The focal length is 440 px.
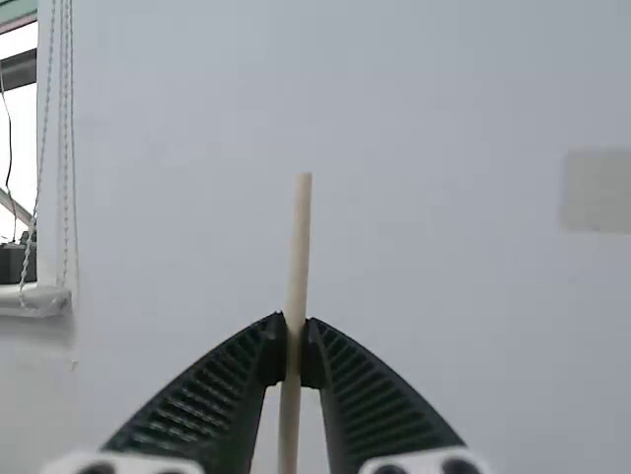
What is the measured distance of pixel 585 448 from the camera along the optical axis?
1.049 ft

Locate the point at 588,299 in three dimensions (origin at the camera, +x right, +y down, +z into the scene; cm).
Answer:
(18.3, 4.3, 31.0)

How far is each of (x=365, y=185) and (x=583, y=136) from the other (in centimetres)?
16.0

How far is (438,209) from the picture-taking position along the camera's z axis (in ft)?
1.147

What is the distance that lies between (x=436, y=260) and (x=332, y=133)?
0.138m

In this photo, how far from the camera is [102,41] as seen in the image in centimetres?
49.0

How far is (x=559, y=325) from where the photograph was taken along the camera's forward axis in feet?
1.048

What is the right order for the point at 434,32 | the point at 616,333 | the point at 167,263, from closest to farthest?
the point at 616,333 → the point at 434,32 → the point at 167,263

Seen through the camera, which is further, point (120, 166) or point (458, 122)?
point (120, 166)

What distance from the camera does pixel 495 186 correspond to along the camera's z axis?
331 mm

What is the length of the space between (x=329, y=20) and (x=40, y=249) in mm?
420

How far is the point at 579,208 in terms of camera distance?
0.307 meters

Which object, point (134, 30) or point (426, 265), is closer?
point (426, 265)

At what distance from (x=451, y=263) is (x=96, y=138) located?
403 millimetres

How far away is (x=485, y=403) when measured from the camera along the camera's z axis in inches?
13.59

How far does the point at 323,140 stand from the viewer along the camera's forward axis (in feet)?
1.269

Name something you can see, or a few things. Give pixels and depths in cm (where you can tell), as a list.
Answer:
- window (14, 119)
- pale wall (444, 99): 34.2 cm
- evenly lit chopstick (299, 227)

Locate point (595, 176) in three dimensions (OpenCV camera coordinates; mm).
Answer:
(182, -41, 301)
